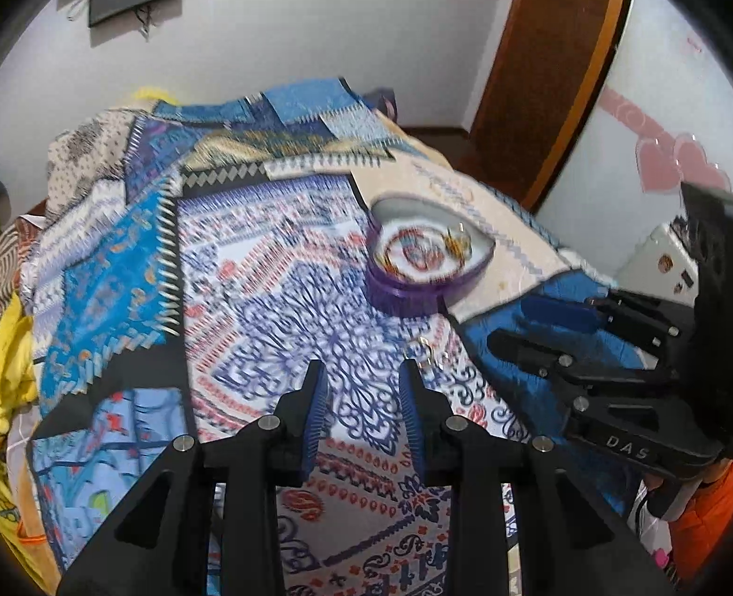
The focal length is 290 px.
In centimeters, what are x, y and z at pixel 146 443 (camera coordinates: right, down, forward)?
(-10.2, 6.8, 9.2)

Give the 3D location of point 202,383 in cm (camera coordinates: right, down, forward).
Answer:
(-8.7, 4.6, 13.2)

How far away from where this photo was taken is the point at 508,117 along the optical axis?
4.879ft

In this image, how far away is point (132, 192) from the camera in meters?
0.285

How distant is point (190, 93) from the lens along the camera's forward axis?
0.842 metres

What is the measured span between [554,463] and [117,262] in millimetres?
270

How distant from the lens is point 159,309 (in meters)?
0.158

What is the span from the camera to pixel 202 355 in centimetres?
14.3

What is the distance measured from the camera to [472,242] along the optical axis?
20.8cm

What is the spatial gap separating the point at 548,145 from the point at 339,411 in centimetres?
189.9

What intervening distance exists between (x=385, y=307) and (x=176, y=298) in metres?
0.146

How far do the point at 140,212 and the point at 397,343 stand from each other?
23.4cm

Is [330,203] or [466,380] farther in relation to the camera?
[330,203]

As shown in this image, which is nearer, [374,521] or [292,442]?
[292,442]

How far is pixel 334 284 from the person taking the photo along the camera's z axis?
0.659ft

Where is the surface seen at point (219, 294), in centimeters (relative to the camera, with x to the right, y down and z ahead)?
(-10.0, -0.2, 18.0)

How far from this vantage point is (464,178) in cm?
32.4

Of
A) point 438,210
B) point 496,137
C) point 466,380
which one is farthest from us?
point 496,137

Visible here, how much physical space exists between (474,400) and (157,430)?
6.81 inches

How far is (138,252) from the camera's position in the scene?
171 millimetres

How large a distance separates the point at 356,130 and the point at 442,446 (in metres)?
0.610

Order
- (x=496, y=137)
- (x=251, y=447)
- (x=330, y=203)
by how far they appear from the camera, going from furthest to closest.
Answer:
(x=496, y=137) > (x=330, y=203) > (x=251, y=447)

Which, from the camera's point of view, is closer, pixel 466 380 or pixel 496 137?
pixel 466 380
